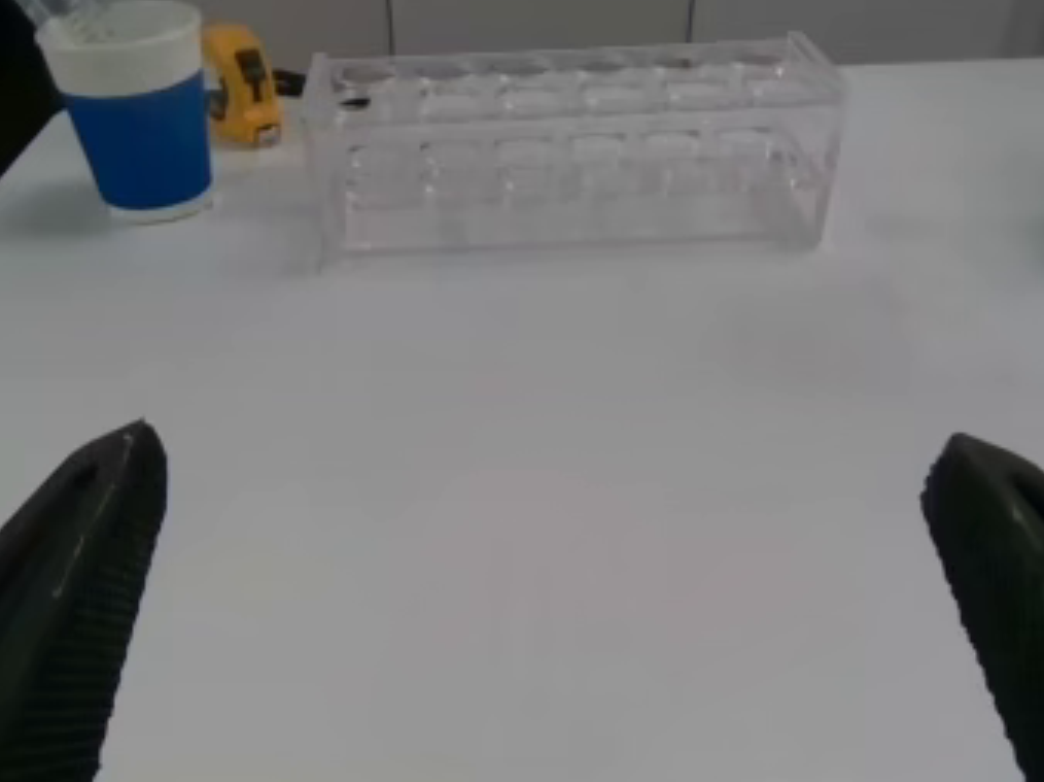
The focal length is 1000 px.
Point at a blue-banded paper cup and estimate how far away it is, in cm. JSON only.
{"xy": [131, 78], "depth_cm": 46.6}
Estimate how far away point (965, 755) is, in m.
0.252
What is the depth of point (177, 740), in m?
0.268
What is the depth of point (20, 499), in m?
0.348
